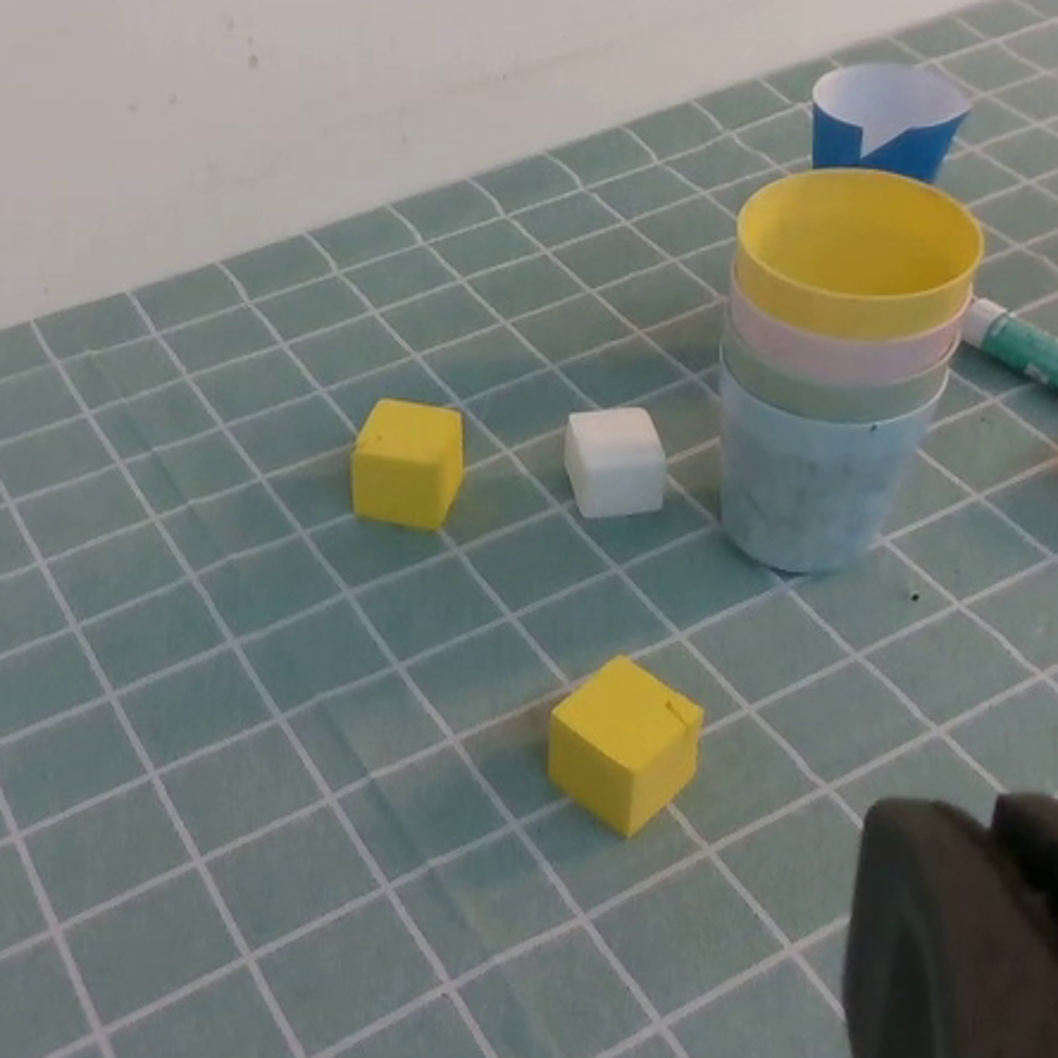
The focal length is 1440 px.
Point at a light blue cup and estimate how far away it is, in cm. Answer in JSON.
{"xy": [885, 115], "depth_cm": 57.3}
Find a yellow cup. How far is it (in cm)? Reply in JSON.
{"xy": [854, 253], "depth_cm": 50.6}
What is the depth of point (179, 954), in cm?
45.3
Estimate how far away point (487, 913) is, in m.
0.46
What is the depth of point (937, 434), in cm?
61.6
